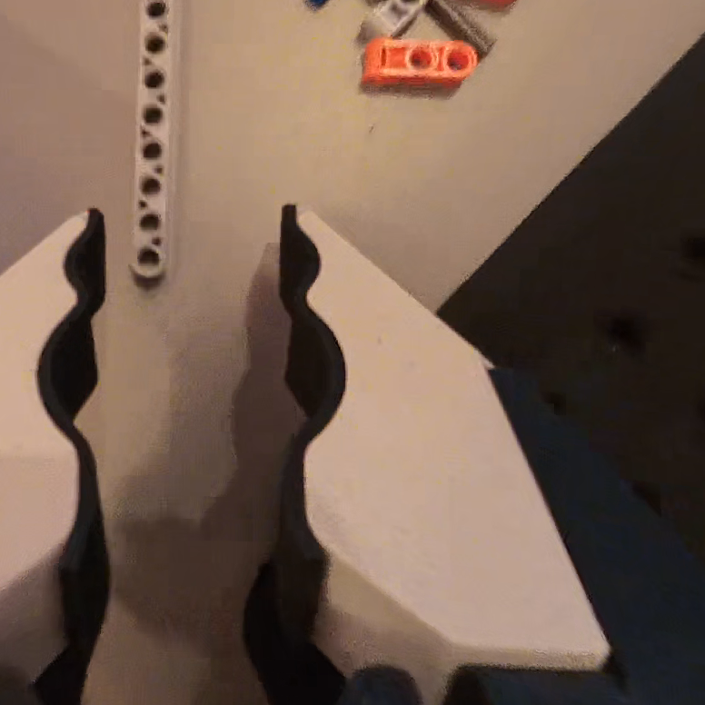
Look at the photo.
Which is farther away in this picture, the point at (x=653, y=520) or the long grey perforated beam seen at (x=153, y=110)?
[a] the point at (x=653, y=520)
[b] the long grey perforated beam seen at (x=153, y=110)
b

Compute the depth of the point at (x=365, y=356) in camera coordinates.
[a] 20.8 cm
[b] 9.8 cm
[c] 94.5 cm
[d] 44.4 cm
b

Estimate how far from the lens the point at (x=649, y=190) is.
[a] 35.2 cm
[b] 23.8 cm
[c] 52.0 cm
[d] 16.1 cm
d

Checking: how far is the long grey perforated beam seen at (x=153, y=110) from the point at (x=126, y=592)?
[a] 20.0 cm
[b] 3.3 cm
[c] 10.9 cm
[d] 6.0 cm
c

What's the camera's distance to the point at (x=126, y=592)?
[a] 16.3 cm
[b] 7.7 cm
a

